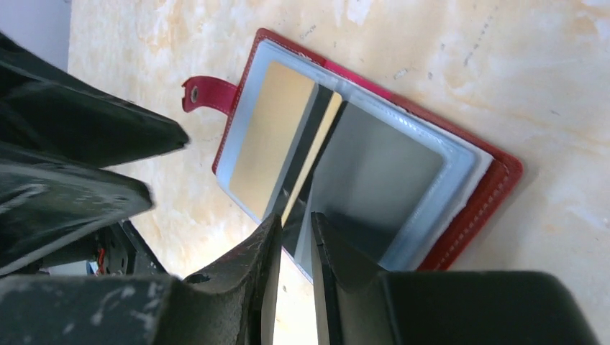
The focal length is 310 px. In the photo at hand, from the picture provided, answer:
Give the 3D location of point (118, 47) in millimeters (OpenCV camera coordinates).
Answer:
(-216, -147, 356)

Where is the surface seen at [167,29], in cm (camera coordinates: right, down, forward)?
(-12.3, -13.0, 27.6)

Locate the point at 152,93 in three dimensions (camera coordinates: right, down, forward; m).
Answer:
(-0.147, -0.078, 0.299)

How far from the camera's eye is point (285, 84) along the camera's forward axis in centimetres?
16.6

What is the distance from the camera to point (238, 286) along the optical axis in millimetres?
63

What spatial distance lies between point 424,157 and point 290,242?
8.6cm

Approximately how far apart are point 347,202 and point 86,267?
16.94 inches

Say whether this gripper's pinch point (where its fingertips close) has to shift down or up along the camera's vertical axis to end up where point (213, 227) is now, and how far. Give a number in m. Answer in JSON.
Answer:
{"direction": "down", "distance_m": 0.020}

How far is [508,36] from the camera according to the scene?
0.109 m

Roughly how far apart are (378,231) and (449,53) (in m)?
0.078

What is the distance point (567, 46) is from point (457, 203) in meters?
0.061

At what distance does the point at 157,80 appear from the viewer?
0.291 meters

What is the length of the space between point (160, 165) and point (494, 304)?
0.308 metres

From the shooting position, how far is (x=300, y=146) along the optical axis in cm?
16.1

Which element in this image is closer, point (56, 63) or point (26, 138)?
point (26, 138)

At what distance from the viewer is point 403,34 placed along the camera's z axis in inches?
5.27

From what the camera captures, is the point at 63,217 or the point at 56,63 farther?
the point at 56,63

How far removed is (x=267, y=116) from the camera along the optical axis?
176 millimetres

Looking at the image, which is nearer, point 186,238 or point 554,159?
point 554,159

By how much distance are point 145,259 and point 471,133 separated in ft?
1.049

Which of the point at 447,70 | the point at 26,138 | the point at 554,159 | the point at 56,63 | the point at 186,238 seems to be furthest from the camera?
the point at 56,63

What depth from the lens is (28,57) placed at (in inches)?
5.16

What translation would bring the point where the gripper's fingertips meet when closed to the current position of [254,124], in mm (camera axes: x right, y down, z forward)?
(-26, -50, 36)

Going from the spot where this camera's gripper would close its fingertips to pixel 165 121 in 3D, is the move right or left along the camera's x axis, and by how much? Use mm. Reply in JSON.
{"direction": "left", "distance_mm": 58}

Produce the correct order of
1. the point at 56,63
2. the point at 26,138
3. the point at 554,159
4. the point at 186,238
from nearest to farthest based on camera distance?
the point at 554,159 → the point at 26,138 → the point at 186,238 → the point at 56,63

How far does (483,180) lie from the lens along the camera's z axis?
10.9 centimetres

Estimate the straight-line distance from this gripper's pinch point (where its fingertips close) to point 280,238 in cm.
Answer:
1.9
